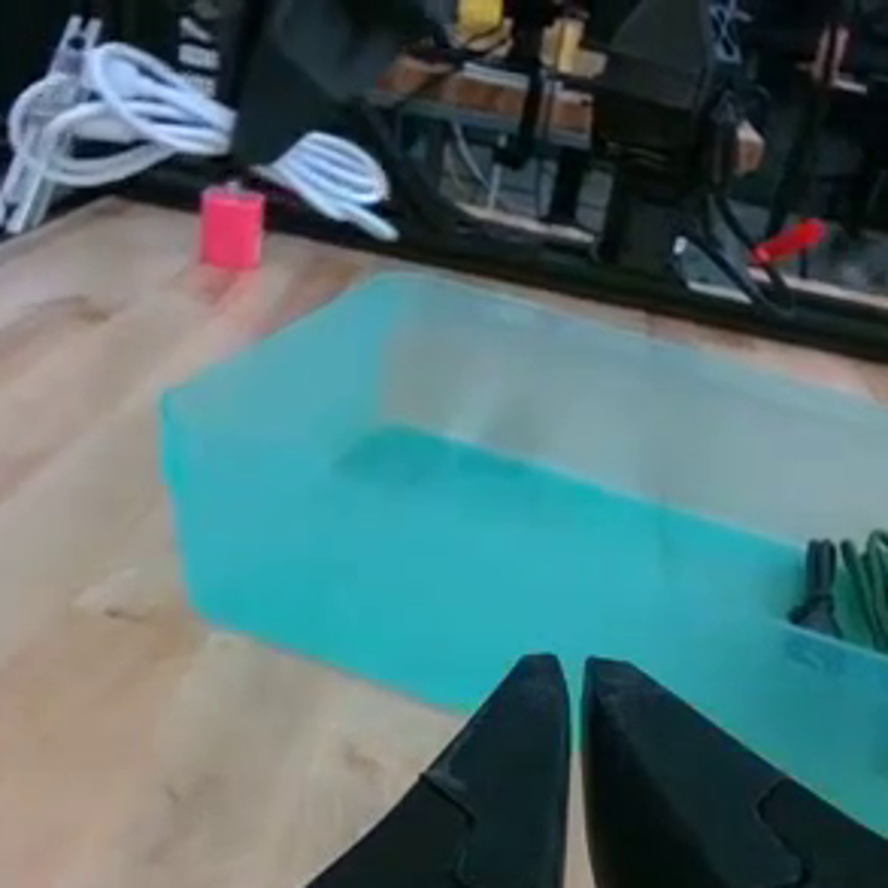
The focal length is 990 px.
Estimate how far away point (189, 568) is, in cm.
29.4
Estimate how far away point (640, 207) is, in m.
0.643
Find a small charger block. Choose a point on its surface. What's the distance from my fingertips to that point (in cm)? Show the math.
Where the fingertips would meet: at (594, 707), depth ≈ 10.9 cm
Small charger block: at (231, 207), depth ≈ 56.5 cm
Ahead = object depth − fingertip depth = 56.5 − 10.9 = 45.6 cm
Right of the fingertips ≈ -16.3 cm
Down from the fingertips ≈ -20.8 cm
Straight-line distance = √(ahead² + right² + down²) = √(45.6² + (-16.3)² + (-20.8)²) = 52.7 cm
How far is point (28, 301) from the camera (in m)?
0.486
